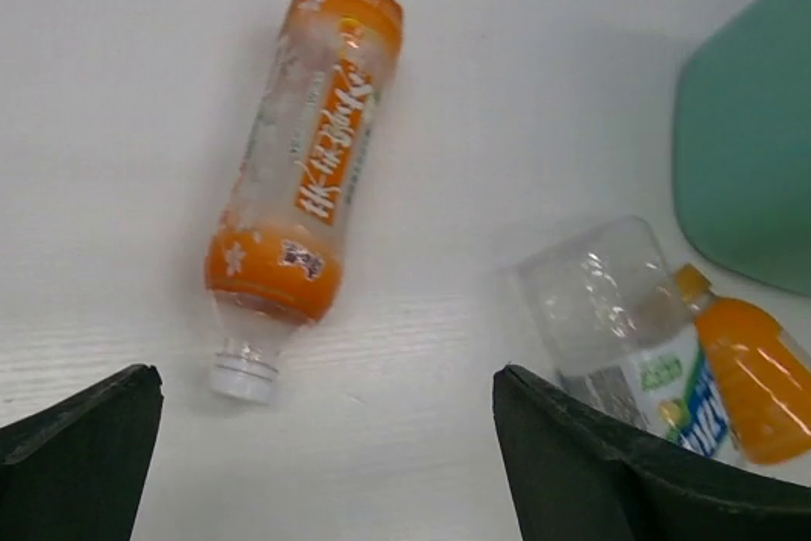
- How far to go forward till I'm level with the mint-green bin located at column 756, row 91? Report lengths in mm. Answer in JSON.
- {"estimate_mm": 246}
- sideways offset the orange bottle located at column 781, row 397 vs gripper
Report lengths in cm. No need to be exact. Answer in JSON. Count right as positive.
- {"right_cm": 24}
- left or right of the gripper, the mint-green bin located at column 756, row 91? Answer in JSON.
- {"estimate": "right"}
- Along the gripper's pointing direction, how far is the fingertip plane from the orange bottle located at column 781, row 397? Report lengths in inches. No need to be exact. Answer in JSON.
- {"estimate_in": 3}
